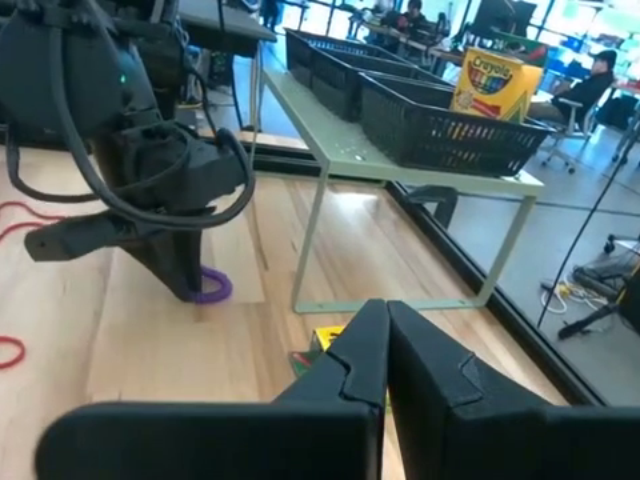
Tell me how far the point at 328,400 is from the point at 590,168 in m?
5.832

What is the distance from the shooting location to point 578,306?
2.189 meters

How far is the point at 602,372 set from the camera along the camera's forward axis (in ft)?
5.681

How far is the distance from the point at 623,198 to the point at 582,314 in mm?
2579

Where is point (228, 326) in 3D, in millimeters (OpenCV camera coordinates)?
(-77, 73, 374)

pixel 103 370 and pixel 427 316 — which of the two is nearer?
pixel 103 370

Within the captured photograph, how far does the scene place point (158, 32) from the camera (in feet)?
1.005

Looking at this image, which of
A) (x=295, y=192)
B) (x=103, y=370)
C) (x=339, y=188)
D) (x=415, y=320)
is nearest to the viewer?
(x=415, y=320)

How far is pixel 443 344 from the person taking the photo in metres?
0.077

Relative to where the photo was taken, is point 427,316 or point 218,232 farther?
point 218,232

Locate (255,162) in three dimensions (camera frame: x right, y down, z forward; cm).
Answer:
(-9.6, -11.8, 66.4)

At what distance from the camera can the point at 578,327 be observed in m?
1.919

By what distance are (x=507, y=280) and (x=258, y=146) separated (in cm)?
198.6

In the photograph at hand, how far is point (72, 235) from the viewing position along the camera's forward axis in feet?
0.954

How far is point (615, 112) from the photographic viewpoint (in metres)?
4.685

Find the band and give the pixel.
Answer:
(212, 288)

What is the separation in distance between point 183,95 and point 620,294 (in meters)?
2.381

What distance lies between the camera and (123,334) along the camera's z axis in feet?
1.128
